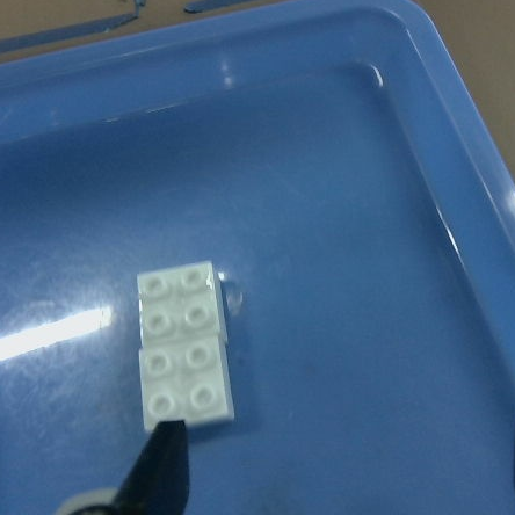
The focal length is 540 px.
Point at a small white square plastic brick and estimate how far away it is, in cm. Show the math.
Pixel: (183, 375)
Opposite edges: (141, 389), (228, 377)
Size in pixels = √((228 - 141)² + (389 - 377)²) = 88 px
Real size ≈ 3.3 cm
Distance = focal length · real size / size in pixels = 540 · 3.3 / 88 = 20.2 cm
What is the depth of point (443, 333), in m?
0.235
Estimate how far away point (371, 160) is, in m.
0.272
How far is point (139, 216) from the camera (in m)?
0.262
